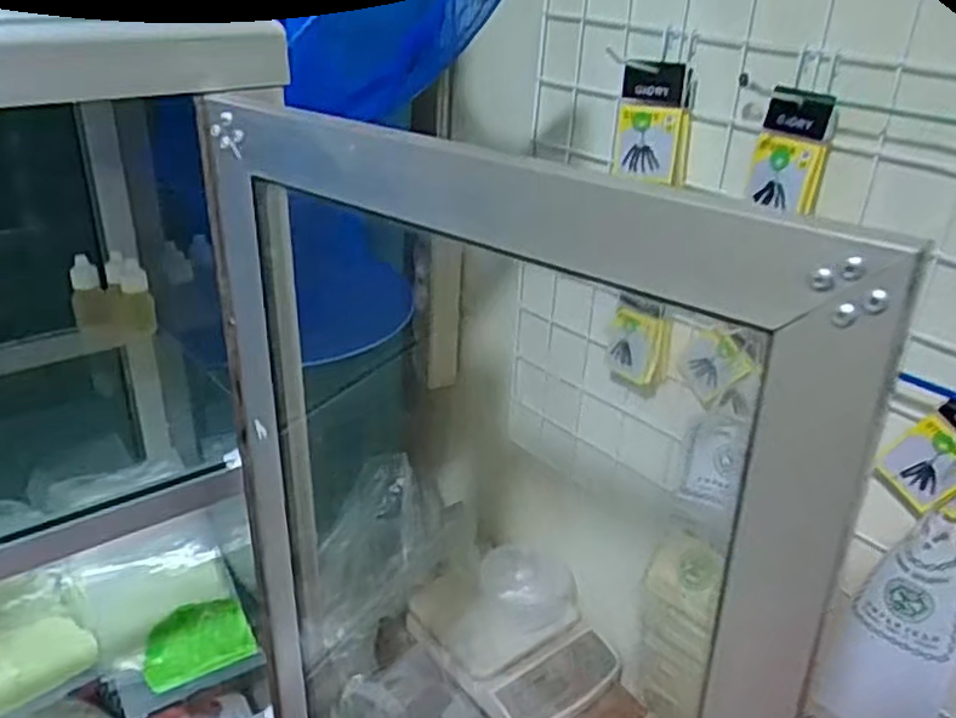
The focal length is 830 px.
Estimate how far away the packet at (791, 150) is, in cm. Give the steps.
Opposite edges: (806, 90), (777, 209)
Real span ≈ 9.0 cm
Span in pixels = √((806 - 777)² + (209 - 90)²) = 122 px
Depth = focal length · real span / span in pixels = 830 · 9.0 / 122 = 61.2 cm
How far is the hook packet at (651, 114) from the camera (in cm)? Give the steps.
Opposite edges: (661, 60), (649, 180)
Real span ≈ 9.9 cm
Span in pixels = √((661 - 649)² + (180 - 60)²) = 121 px
Depth = focal length · real span / span in pixels = 830 · 9.9 / 121 = 67.9 cm
